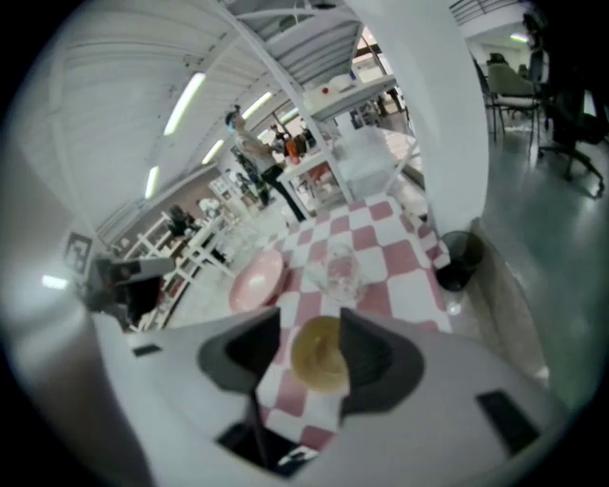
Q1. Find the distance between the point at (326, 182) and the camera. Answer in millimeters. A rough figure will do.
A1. about 2738mm

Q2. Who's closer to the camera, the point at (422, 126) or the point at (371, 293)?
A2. the point at (371, 293)

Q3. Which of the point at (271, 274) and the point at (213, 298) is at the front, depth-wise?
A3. the point at (271, 274)

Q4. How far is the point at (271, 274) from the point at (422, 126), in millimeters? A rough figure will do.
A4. about 805mm

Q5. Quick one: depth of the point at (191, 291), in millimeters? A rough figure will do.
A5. about 2895mm

